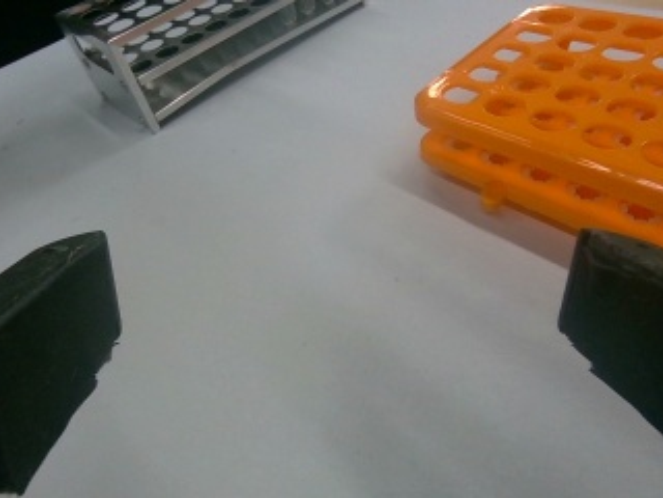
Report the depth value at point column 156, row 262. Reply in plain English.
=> Point column 156, row 262 sits 24.6 centimeters from the camera.
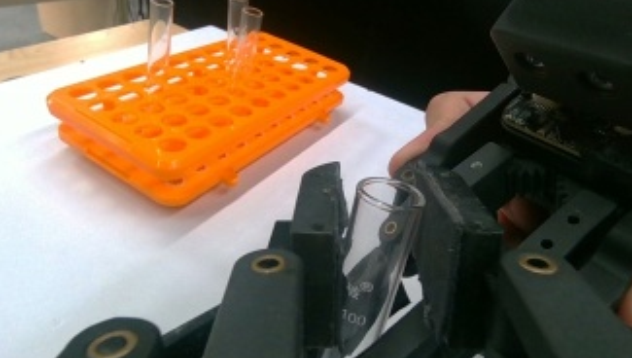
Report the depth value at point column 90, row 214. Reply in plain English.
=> Point column 90, row 214 sits 28.4 centimeters from the camera.
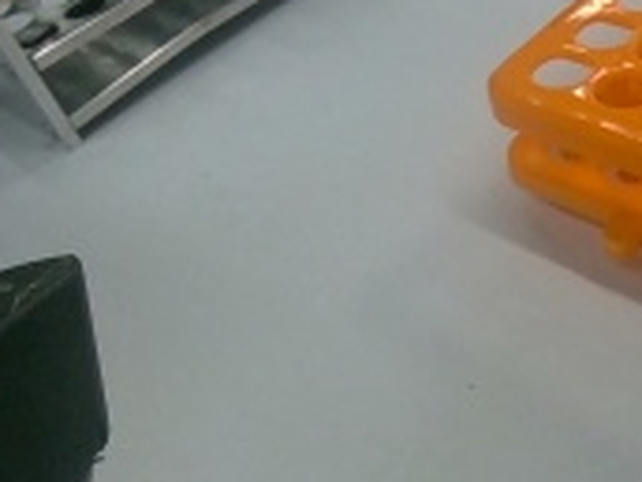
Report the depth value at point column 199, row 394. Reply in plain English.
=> Point column 199, row 394 sits 25.3 centimeters from the camera.
